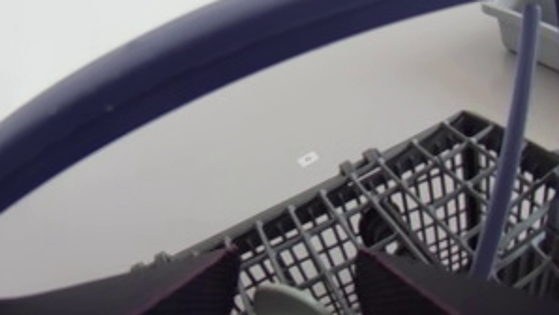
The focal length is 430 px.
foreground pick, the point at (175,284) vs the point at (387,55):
The point at (175,284)
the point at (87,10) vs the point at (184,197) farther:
The point at (87,10)
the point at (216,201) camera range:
399 millimetres
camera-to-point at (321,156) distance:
396 millimetres
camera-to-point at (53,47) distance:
517 millimetres
